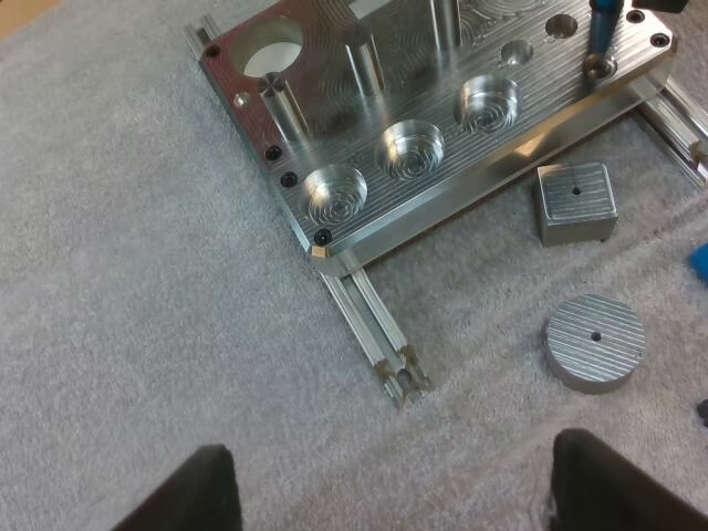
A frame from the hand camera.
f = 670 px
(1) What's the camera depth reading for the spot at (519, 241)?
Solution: About 42.1cm from the camera.
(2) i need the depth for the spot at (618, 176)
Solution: About 42.4cm.
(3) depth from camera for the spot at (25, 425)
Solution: It's 43.9cm away.
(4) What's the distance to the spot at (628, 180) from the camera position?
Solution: Depth: 42.2cm.
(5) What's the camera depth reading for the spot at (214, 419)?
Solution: Estimated at 41.6cm.
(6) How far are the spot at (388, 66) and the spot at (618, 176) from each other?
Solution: They're about 15.9cm apart.
